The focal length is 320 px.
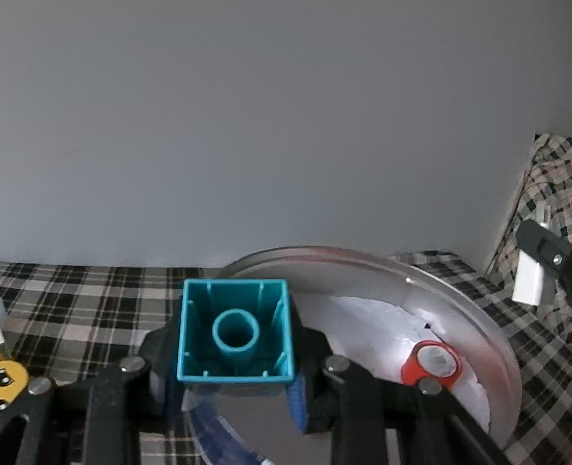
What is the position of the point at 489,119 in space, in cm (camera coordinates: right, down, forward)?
(38.0, -19.7, 45.5)

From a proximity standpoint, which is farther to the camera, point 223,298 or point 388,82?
point 388,82

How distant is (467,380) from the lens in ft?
0.746

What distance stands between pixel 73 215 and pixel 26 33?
0.222 m

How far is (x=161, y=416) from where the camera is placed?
64 millimetres

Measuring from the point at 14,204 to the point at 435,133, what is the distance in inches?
22.78

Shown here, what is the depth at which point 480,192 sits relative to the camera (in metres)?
0.519

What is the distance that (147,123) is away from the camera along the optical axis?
0.288 metres

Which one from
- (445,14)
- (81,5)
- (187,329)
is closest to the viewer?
(187,329)

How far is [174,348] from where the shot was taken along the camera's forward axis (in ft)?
0.284

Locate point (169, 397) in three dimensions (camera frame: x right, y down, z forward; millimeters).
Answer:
(-29, 44, 70)

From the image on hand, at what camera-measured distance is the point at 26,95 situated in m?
0.222

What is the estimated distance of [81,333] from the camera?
22.3 centimetres

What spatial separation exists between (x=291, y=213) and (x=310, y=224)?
0.033 m

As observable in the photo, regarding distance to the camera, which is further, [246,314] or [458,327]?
[458,327]

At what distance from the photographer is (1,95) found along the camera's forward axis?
0.208 m

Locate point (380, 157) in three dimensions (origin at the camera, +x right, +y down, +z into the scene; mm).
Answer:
(130, -100, 403)

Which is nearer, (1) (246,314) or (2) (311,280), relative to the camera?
(1) (246,314)

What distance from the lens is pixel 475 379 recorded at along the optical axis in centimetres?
22.5

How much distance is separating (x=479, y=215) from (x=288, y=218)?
1.383 feet

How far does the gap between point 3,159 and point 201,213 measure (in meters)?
0.250

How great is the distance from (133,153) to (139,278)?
5.55 inches

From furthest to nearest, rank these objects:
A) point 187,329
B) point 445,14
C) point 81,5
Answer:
point 445,14 → point 81,5 → point 187,329
